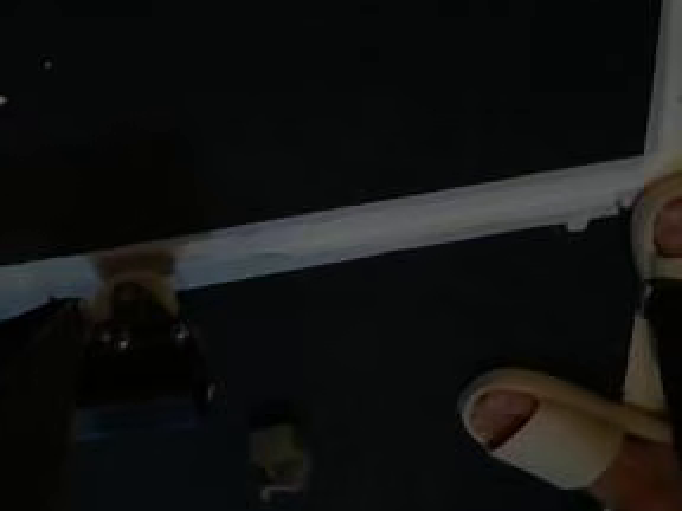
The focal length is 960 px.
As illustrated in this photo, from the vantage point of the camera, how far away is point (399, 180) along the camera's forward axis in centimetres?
58.7

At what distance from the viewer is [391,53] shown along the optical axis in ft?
1.66

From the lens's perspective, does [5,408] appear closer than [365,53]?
Yes

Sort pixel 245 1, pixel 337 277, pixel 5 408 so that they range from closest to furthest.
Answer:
1. pixel 5 408
2. pixel 245 1
3. pixel 337 277

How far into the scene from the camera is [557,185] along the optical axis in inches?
24.64

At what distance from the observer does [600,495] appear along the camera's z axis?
2.717 ft

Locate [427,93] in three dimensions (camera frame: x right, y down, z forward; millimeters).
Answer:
(48, -91, 534)

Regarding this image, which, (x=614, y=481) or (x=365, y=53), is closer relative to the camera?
(x=365, y=53)

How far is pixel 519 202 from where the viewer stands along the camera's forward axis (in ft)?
2.06

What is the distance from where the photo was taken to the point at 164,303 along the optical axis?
23.43 inches

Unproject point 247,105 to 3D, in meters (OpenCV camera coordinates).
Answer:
(-0.051, -0.082, 0.518)

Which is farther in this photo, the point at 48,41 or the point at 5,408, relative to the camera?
the point at 48,41

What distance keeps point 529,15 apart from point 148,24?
0.20 m

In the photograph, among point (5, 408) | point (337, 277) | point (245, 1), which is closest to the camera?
point (5, 408)

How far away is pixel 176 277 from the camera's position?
618 mm

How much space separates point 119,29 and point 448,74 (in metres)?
0.18

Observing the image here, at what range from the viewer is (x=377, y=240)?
24.69 inches

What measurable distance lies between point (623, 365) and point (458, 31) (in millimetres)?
378

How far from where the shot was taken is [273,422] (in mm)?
770

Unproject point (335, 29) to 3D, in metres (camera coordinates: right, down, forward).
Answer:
(-0.003, -0.116, 0.487)

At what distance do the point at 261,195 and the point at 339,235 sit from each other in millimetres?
68

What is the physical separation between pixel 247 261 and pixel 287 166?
0.290ft

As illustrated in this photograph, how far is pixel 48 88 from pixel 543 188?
0.32 metres
